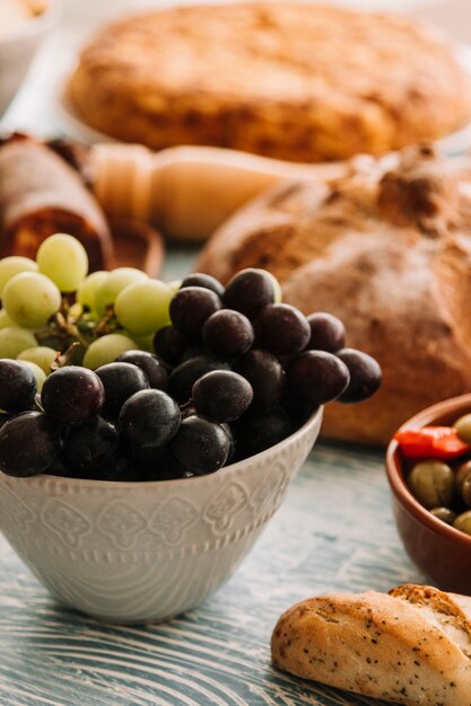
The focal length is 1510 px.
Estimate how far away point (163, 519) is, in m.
0.537
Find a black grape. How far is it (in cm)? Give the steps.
Position in the image: (191, 376)
Opposite edges: (168, 393), (214, 359)
Size in pixels = √((214 - 168)² + (393 - 359)²) = 57 px
True size ≈ 2.0 cm
Depth = focal length · true size / size in pixels = 1510 · 2.0 / 57 = 53.0 cm
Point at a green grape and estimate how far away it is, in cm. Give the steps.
Position in the image: (144, 307)
Opposite edges: (121, 325), (169, 288)
Size in pixels = √((169 - 121)² + (325 - 288)²) = 61 px
True size ≈ 2.3 cm
Depth = focal length · true size / size in pixels = 1510 · 2.3 / 61 = 56.9 cm
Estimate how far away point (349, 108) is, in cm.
97.5
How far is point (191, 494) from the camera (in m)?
0.534
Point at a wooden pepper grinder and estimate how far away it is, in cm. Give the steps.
Position in the image: (189, 183)
Opposite edges: (94, 187), (345, 174)
Size in pixels = √((345 - 94)² + (187 - 174)²) = 251 px
True size ≈ 15.4 cm
Depth = focal length · true size / size in pixels = 1510 · 15.4 / 251 = 92.6 cm
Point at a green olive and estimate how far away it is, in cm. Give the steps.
Position in the image: (432, 484)
Opposite edges: (416, 464), (448, 504)
Size in pixels = √((448 - 416)² + (504 - 464)²) = 51 px
True size ≈ 2.1 cm
Depth = focal length · true size / size in pixels = 1510 · 2.1 / 51 = 62.2 cm
